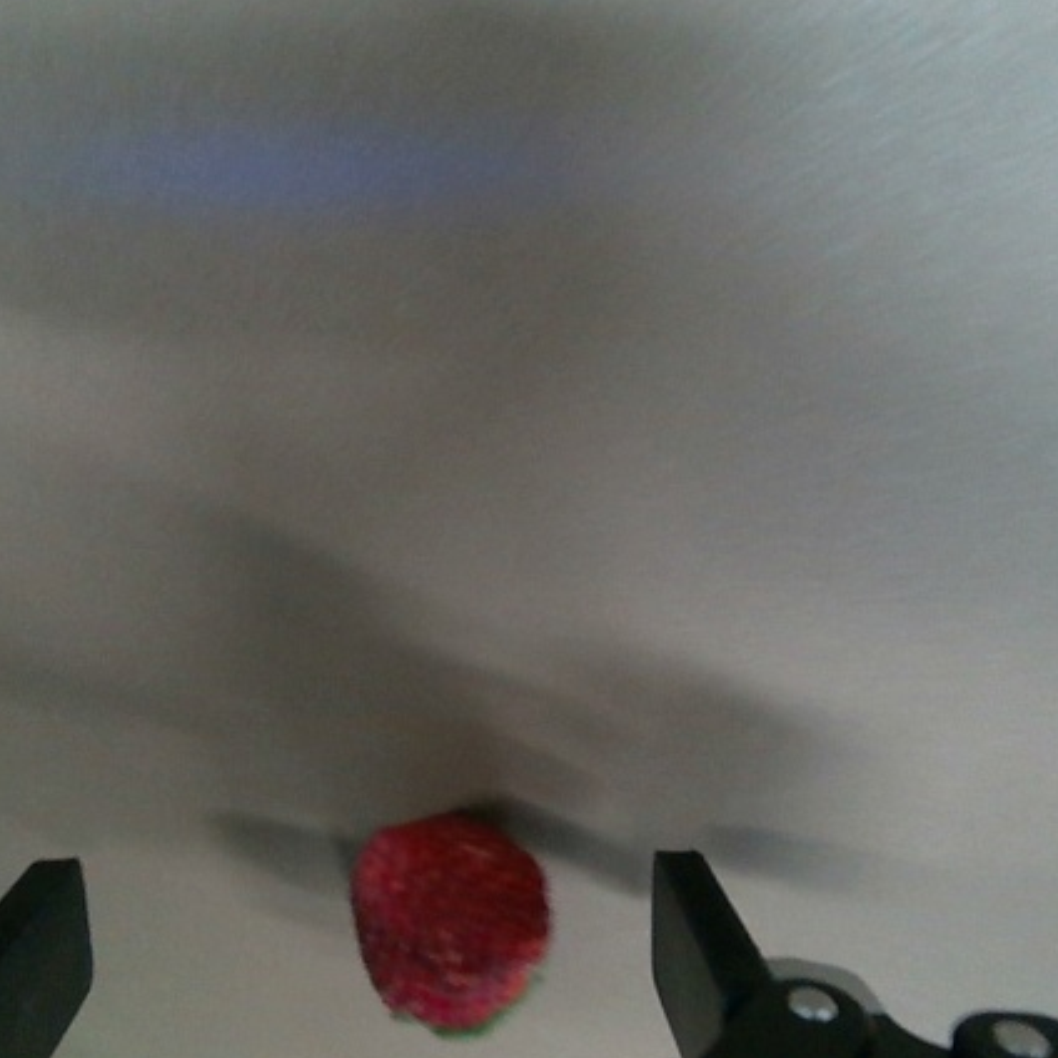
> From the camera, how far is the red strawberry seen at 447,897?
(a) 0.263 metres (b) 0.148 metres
b
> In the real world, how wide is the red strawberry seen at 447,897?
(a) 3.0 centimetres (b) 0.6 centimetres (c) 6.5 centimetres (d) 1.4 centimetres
a
